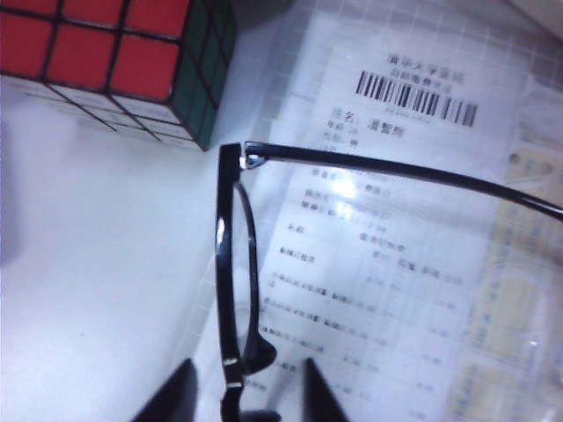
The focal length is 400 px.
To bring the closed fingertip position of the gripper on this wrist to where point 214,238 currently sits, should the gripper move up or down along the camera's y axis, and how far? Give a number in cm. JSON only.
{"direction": "up", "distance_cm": 2.5}

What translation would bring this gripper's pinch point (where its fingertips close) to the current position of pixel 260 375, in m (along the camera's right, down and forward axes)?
(-0.001, 0.027, 0.058)

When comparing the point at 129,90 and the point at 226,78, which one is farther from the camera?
the point at 226,78

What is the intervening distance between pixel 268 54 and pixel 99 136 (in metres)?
0.081

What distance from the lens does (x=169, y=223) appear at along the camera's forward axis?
0.169 m

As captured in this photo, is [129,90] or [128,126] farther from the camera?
[128,126]

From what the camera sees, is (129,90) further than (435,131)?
No

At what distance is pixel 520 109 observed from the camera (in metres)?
0.164

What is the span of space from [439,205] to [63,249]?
0.155 meters

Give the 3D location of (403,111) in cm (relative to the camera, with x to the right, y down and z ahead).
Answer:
(4.8, -4.1, 16.5)

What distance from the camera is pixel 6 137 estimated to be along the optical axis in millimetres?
173

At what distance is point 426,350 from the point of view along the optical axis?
0.153 metres

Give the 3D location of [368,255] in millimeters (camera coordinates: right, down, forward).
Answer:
(32, 18, 158)

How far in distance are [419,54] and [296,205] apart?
0.269 feet

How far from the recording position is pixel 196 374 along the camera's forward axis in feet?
0.520

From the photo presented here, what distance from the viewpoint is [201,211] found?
0.169 meters

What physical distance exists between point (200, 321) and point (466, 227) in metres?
0.114

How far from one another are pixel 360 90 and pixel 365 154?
0.090 feet

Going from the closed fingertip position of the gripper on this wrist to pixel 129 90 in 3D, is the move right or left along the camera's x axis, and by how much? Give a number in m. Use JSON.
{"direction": "left", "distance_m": 0.036}

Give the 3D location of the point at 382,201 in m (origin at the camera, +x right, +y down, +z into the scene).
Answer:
(0.038, -0.003, 0.161)

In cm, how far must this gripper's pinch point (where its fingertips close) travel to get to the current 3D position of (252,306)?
6.1

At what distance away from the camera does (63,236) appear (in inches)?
6.64

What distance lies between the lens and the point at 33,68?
0.380ft

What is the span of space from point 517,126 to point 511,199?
0.101 ft

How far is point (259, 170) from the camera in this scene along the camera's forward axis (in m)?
0.167
